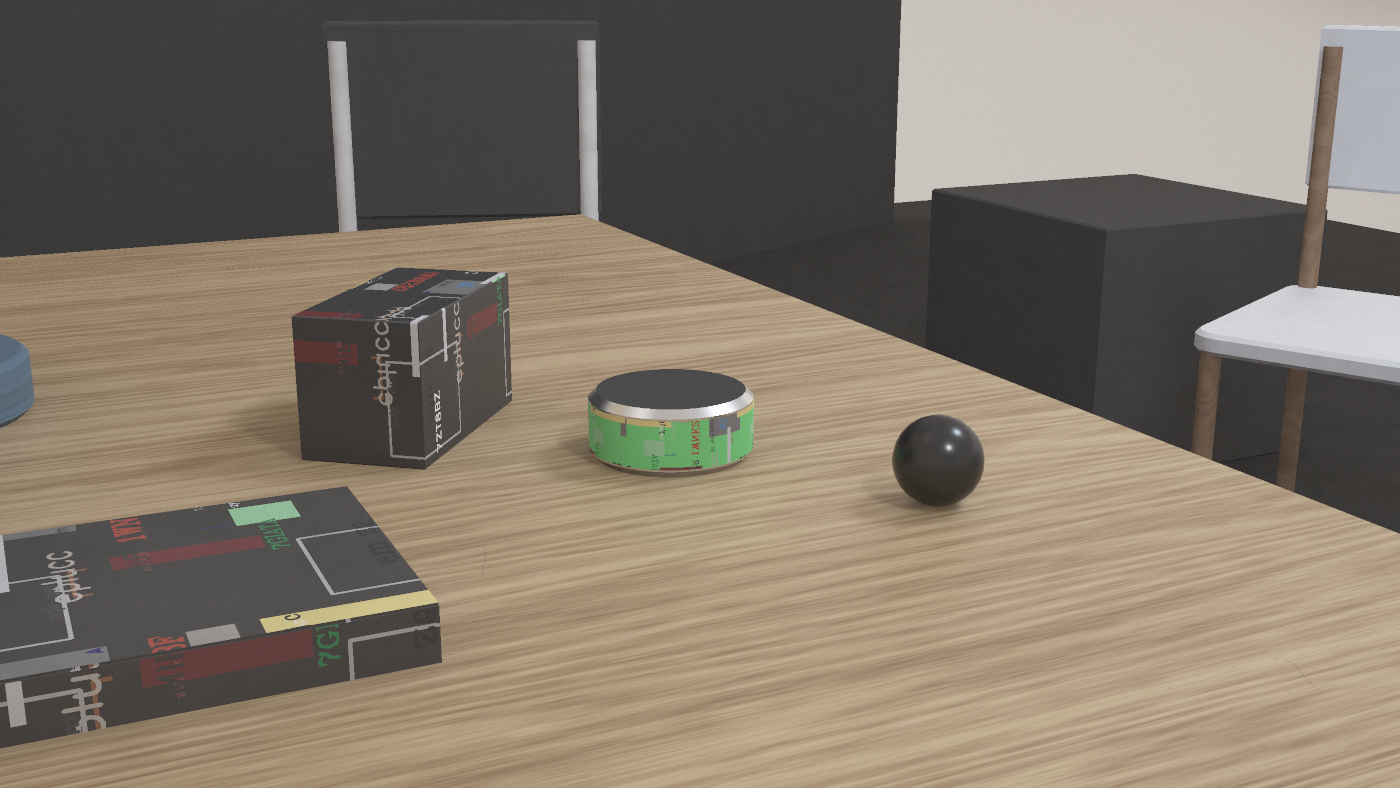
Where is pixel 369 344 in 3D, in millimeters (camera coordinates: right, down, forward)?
(-163, -24, 764)

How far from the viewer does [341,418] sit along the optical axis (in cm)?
77.9

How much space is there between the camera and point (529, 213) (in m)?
2.462

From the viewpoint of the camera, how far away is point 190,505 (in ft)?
2.381

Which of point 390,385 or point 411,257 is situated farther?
point 411,257

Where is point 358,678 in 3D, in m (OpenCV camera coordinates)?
(-0.122, 0.101, 0.552)

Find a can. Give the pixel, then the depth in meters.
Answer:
[670,422], 0.754 meters

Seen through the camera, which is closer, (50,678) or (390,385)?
(50,678)

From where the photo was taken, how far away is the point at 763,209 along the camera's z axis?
511.4cm

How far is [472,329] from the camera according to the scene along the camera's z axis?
0.826 metres

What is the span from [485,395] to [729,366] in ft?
0.601

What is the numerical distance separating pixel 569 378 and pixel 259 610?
1.341 feet

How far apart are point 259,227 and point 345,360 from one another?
2971mm

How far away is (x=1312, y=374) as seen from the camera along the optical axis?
3.645 m

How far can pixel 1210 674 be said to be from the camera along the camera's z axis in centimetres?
55.7

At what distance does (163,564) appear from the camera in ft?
1.949

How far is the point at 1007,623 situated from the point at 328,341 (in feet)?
1.201

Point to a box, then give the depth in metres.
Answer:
[402, 366], 0.763 metres

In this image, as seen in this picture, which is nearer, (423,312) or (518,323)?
(423,312)
